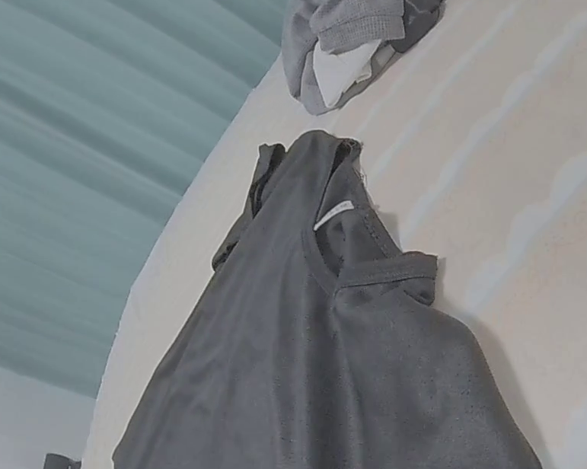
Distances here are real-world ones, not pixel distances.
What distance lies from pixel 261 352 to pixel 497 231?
7.52 inches

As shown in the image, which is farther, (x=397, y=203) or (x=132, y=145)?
(x=132, y=145)

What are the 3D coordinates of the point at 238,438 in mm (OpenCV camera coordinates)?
(-44, 140, 258)

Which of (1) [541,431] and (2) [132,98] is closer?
(1) [541,431]

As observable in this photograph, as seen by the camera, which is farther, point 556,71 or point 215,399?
point 215,399

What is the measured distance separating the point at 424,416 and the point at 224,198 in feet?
2.096

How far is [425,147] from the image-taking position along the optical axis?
0.245 m

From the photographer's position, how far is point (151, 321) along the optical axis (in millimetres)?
816

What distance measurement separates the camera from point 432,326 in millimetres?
145

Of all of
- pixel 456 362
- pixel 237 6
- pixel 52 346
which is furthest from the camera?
pixel 52 346

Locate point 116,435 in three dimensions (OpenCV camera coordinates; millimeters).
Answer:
(-358, 361, 682)

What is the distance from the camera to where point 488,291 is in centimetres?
14.5

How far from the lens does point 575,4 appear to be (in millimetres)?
190

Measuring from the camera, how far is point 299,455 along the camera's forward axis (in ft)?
0.577

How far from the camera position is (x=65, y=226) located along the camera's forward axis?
1874 mm

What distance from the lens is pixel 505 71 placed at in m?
0.213

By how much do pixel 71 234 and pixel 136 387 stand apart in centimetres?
149.6

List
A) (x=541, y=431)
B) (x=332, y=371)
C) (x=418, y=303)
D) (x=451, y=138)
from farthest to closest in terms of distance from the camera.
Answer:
(x=451, y=138)
(x=332, y=371)
(x=418, y=303)
(x=541, y=431)

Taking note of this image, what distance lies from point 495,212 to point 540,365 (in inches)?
3.09

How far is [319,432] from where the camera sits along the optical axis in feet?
0.578

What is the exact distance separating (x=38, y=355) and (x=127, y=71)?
179.7 cm

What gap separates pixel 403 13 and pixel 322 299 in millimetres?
278

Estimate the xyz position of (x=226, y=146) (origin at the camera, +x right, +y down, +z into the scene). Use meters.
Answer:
(-0.186, -0.242, 1.122)
